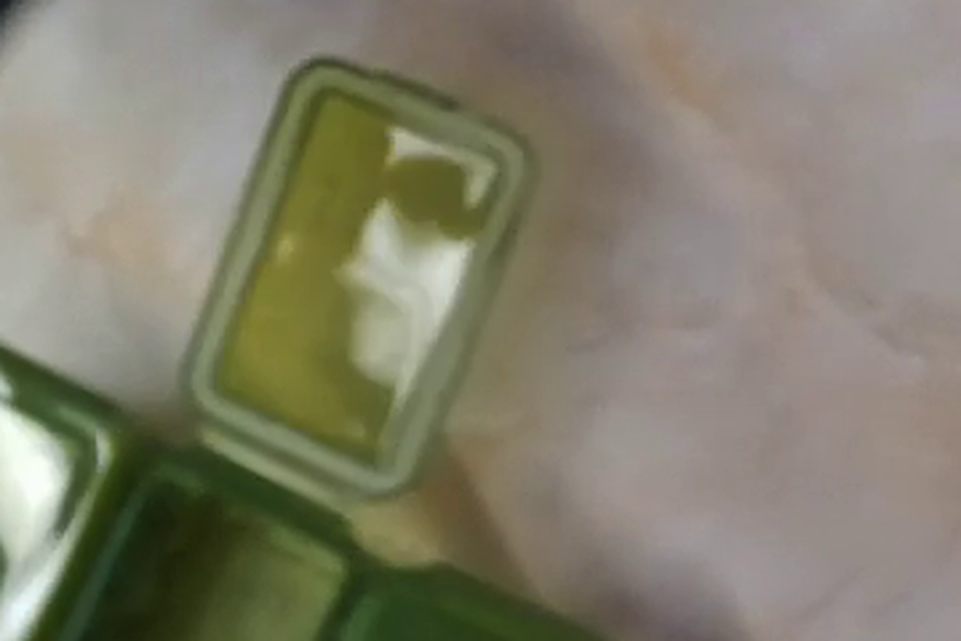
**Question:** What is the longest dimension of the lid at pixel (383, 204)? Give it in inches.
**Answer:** 1.7

